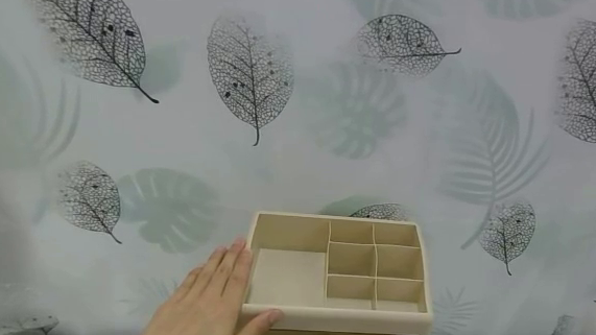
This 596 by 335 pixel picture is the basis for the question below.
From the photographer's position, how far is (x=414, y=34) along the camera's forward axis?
578 mm

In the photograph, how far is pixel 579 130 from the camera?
0.589 m

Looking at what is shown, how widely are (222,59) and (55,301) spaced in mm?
460

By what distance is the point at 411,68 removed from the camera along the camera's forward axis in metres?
0.594

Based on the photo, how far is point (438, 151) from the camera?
64.2 cm

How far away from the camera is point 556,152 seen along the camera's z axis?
630mm

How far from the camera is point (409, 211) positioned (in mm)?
670

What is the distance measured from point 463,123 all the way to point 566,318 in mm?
442

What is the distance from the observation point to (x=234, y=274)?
50.3 centimetres

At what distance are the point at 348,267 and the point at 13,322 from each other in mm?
518

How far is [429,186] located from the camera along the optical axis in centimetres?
66.2

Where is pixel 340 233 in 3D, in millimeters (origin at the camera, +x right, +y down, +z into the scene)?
(50, 87, 585)

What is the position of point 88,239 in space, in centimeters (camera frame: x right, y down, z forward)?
(-28.9, 11.5, 73.5)

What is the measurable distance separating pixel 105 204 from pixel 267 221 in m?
0.245

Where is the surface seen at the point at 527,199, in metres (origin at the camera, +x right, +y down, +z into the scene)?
(0.323, 0.046, 0.660)

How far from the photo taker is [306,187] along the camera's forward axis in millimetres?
673
